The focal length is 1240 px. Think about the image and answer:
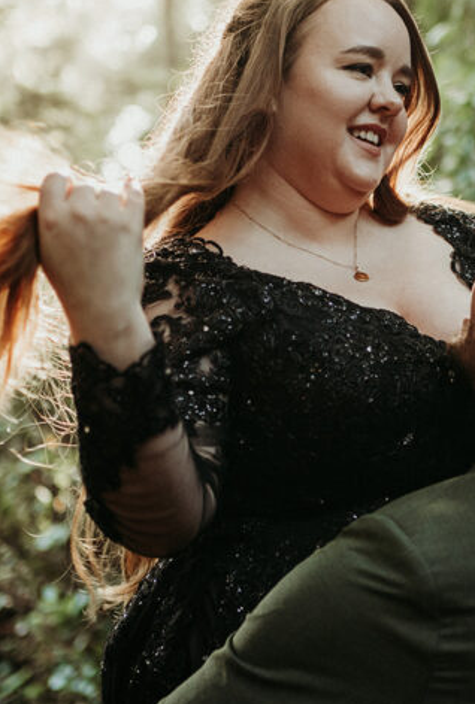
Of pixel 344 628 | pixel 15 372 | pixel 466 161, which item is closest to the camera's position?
pixel 344 628

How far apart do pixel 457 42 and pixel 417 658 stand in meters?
5.19

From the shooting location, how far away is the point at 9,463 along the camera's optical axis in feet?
19.8

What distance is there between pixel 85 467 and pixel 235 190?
783 millimetres

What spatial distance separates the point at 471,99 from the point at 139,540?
3609 mm

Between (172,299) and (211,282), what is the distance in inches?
2.6

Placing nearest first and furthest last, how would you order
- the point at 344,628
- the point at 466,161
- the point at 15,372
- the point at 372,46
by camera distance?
the point at 344,628 → the point at 15,372 → the point at 372,46 → the point at 466,161

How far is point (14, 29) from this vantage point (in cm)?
1198

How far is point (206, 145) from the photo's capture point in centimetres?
219

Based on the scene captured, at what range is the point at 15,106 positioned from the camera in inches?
421

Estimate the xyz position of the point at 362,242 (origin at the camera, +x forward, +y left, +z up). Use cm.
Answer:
(226, -23, 20)

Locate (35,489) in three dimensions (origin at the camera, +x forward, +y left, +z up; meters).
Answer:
(5.87, 0.93, -0.64)

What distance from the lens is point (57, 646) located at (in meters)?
5.41

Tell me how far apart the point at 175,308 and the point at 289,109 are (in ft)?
1.52

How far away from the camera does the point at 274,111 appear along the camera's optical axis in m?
2.15

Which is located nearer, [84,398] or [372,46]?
[84,398]

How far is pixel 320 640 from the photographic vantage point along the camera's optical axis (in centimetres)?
141

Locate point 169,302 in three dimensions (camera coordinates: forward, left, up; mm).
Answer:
(1928, 103, 77)

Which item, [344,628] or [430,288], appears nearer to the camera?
[344,628]

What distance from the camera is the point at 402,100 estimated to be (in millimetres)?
2250

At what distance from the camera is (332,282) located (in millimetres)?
2098

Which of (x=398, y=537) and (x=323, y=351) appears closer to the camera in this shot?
(x=398, y=537)

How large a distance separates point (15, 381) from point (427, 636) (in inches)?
28.3
